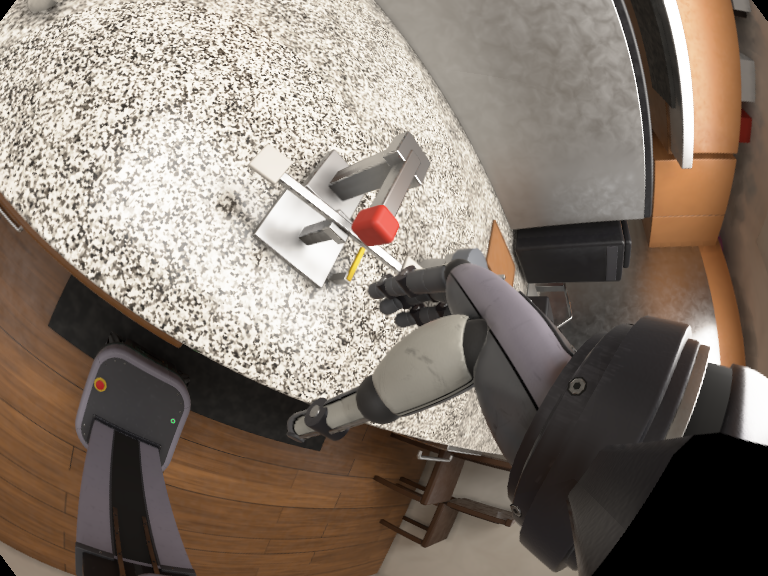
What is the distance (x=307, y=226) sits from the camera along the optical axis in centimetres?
43.2

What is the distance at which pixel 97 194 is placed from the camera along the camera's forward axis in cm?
20.6

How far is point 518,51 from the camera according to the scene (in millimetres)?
605

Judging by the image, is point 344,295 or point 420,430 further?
point 420,430

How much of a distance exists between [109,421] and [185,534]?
0.86m

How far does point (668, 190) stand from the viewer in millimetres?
1058

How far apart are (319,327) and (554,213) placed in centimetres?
120.1

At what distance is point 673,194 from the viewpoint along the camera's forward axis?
105.1cm

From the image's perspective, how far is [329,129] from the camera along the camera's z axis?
0.49 m

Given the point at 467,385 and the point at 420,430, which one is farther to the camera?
the point at 420,430

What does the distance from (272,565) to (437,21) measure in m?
2.86

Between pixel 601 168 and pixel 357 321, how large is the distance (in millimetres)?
1103

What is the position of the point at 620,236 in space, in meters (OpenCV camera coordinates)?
(1.097, -0.239, 0.968)

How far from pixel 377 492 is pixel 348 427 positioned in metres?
2.37

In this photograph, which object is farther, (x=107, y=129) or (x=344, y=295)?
(x=344, y=295)

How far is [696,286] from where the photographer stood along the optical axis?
1.09 metres

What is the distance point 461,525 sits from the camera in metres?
1.79

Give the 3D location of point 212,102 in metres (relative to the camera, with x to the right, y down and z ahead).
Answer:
(-0.267, -0.288, 0.314)

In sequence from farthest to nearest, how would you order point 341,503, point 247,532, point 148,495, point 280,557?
point 341,503 > point 280,557 > point 247,532 > point 148,495

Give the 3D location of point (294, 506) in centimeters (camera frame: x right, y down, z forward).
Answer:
(-54.9, 134.0, 130.3)

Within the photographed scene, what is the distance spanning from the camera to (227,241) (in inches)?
14.01

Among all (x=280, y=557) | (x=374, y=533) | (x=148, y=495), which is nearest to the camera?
(x=148, y=495)

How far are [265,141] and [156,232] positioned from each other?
8.98 inches
